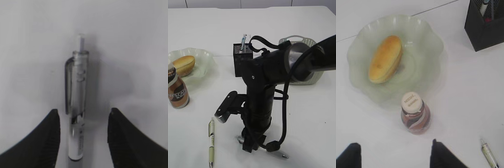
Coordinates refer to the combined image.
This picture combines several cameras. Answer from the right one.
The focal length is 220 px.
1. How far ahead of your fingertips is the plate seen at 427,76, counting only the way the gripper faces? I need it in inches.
14.9
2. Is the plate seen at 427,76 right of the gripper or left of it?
right
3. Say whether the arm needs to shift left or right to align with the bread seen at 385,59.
left
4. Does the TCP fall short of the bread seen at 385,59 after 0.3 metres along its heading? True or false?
true
